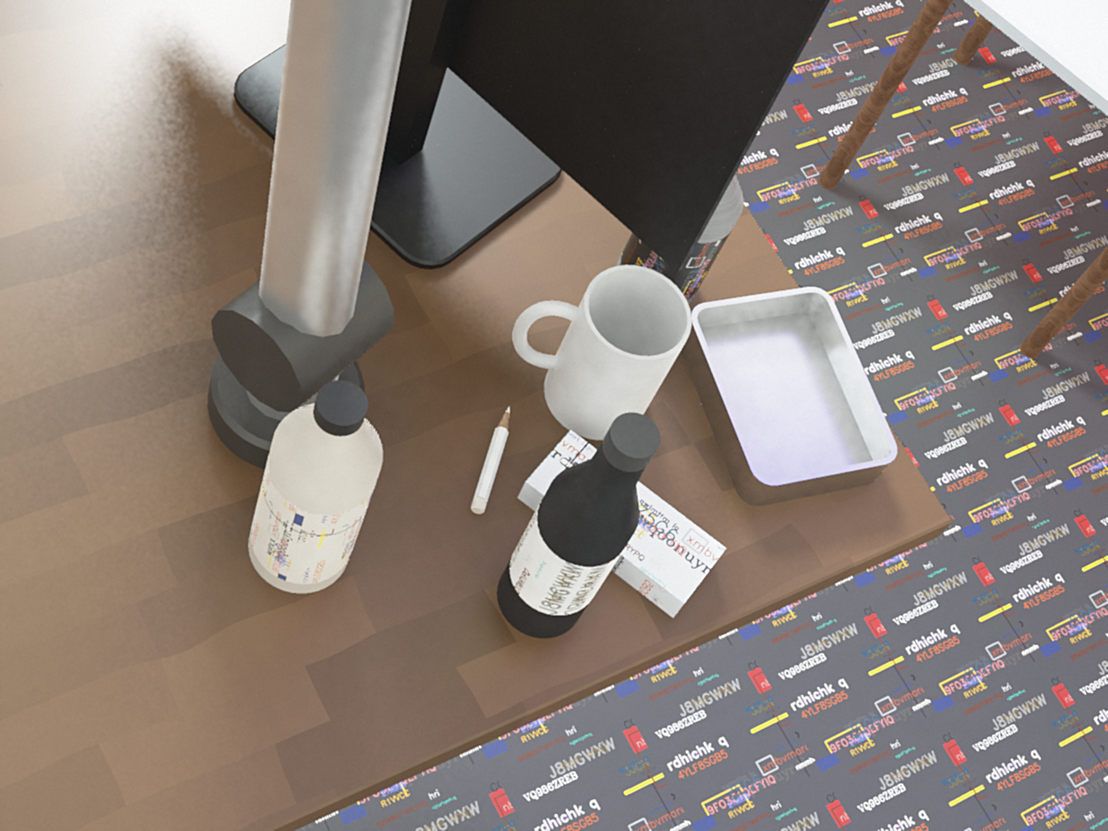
[request] I'd like the distance from the camera to the monitor at pixel column 580, row 99. (Unit: feet) Number only.
[reply] 4.1
[request] Which is further off, the bottle at pixel column 316, row 490 or the surface at column 611, row 216?
[reply] surface at column 611, row 216
[request] What's the range from the camera to the mug at pixel column 599, row 368? (Unit: feet) Number only.
[reply] 4.1
